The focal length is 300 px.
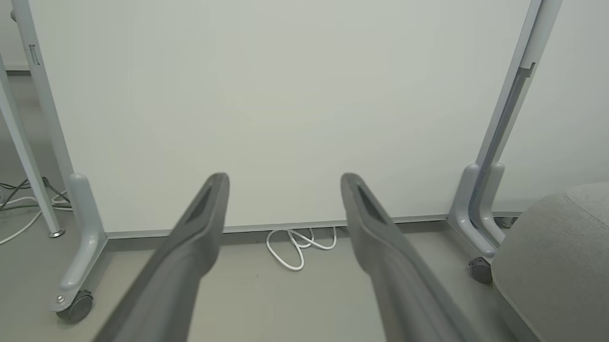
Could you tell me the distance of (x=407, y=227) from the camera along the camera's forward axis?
0.935 m

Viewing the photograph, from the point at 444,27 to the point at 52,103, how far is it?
79.7cm

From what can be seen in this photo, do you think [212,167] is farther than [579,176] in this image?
No

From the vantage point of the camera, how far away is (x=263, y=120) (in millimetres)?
643

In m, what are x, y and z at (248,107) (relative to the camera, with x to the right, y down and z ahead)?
(-0.116, -0.134, 0.624)

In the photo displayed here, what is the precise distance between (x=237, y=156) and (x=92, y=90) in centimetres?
31.1

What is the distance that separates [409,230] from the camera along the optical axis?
92.1cm

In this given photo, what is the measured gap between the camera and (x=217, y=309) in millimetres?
656

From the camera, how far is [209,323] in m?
0.625

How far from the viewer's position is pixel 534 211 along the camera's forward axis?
55.4 centimetres

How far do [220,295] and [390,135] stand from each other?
0.538 metres

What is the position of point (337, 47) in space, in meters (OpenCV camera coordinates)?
(0.067, -0.247, 0.593)

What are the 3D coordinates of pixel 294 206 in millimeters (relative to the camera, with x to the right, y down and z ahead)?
(-25, 90, 771)

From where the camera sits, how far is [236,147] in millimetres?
665

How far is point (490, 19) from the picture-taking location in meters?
0.614

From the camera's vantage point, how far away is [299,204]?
772 mm

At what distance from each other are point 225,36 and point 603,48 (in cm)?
85.9

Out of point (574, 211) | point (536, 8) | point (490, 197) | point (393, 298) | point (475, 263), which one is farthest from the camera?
point (490, 197)

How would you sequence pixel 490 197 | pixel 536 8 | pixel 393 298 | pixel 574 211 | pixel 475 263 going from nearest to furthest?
pixel 393 298
pixel 574 211
pixel 536 8
pixel 475 263
pixel 490 197

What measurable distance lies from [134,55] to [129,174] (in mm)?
264

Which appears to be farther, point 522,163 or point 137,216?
point 522,163

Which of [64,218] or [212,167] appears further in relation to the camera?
[64,218]

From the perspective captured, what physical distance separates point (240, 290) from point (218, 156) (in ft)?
1.028
